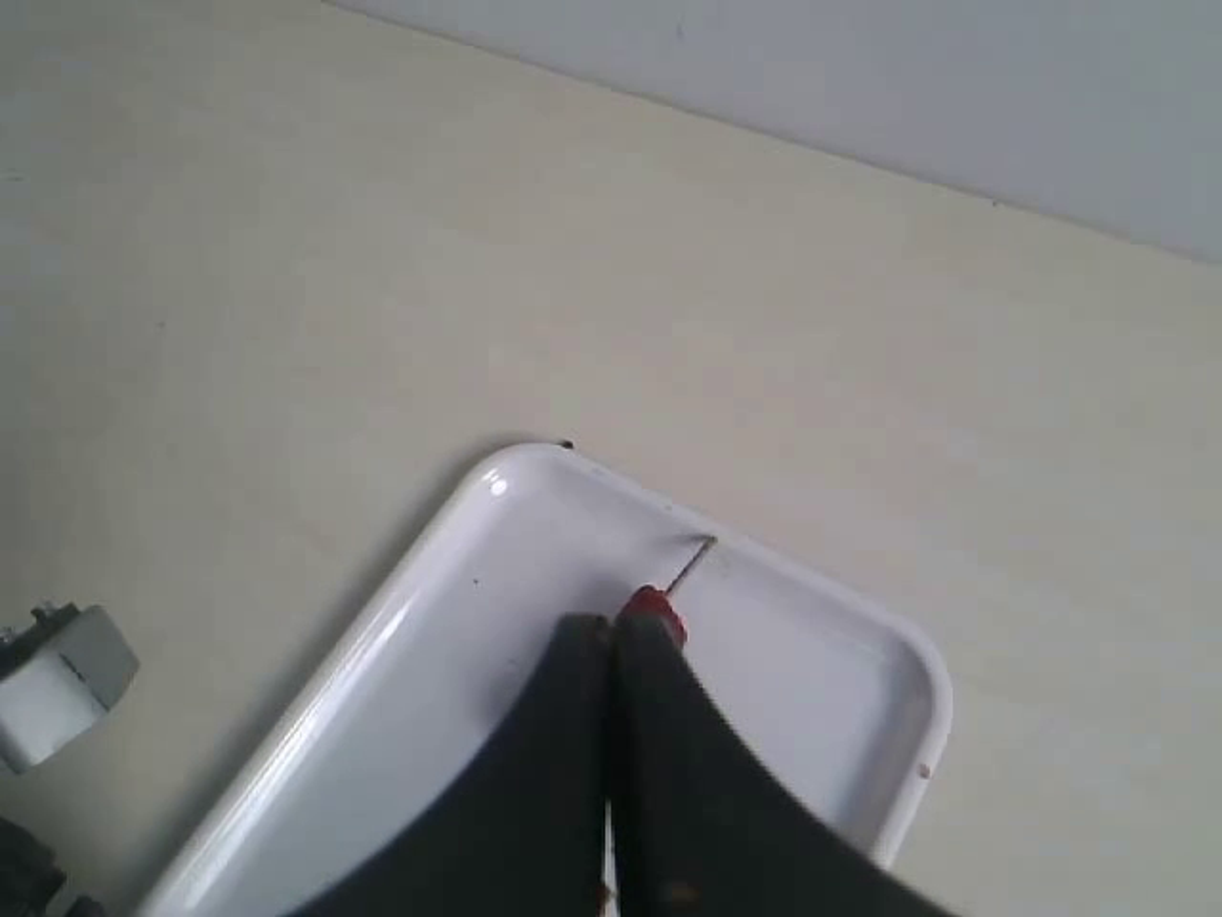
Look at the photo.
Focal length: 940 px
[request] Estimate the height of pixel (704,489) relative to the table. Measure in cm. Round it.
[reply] Its height is 0 centimeters.
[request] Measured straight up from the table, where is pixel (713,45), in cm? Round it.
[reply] It's 4 centimeters up.
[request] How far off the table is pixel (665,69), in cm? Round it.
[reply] Its height is 2 centimeters.
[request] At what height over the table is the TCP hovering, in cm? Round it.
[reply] The drop is 21 centimeters.
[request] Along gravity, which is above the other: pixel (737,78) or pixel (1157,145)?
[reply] Pixel (1157,145) is higher.
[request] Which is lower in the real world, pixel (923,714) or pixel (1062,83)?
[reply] Pixel (923,714) is lower.
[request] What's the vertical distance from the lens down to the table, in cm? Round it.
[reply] It's 33 centimeters up.
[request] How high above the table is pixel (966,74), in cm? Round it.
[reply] It's 6 centimeters up.
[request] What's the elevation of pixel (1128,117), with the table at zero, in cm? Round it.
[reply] Its height is 6 centimeters.
